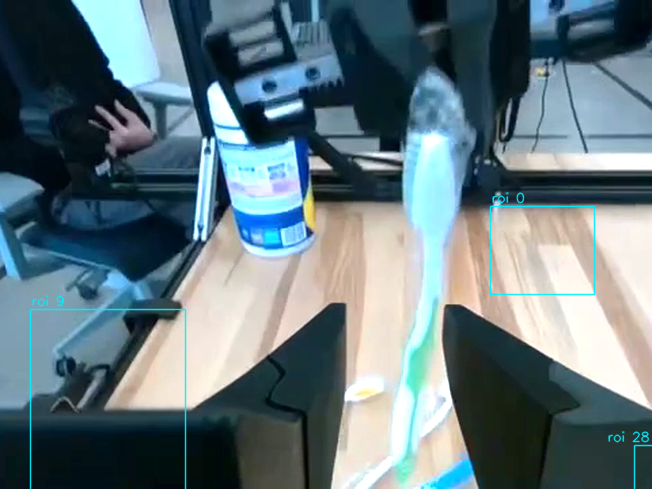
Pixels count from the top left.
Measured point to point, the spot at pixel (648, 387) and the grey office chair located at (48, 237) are 143.9 cm apart.
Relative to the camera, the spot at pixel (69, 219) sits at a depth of 131.1 cm.
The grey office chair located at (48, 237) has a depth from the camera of 131.0 cm.
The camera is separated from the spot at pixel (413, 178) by 13.1 cm.
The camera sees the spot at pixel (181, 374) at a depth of 45.0 cm.
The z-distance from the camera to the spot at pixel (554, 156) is 75.8 cm.
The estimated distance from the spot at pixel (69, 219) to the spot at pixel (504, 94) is 138.9 cm.
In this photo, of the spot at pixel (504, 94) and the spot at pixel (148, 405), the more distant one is the spot at pixel (148, 405).
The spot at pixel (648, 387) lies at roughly 38.4 cm from the camera.
